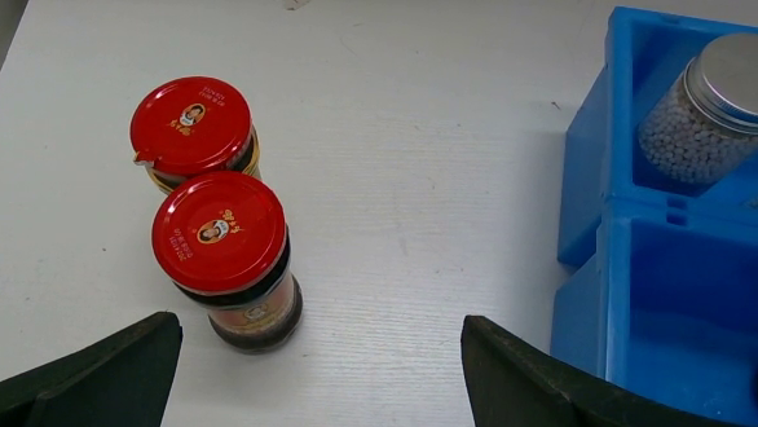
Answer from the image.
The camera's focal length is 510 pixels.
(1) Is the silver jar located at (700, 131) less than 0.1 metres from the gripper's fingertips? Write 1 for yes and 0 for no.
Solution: 0
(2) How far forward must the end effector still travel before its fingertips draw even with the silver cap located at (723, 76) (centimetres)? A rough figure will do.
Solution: It's 16 centimetres.
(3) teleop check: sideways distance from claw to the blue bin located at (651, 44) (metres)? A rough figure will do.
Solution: That's 0.22 metres right.
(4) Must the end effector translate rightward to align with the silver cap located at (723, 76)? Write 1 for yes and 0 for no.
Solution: 1
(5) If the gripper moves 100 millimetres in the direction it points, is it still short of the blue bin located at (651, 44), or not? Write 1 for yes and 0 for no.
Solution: 1
